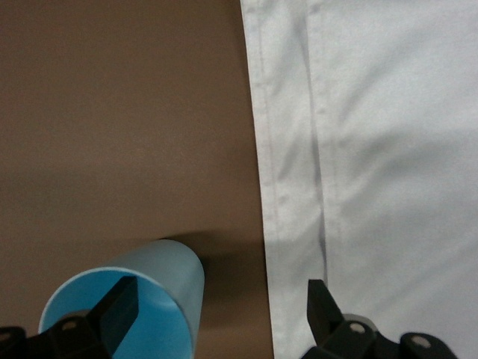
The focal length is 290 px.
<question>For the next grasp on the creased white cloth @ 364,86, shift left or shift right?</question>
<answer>Right.</answer>
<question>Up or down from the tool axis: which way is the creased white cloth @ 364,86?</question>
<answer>Up.</answer>
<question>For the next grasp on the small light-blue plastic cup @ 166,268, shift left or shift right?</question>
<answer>Left.</answer>
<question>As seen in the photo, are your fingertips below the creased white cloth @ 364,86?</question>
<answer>Yes.</answer>
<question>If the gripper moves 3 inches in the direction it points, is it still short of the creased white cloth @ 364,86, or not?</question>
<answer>No</answer>
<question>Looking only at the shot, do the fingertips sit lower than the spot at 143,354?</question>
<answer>No.</answer>
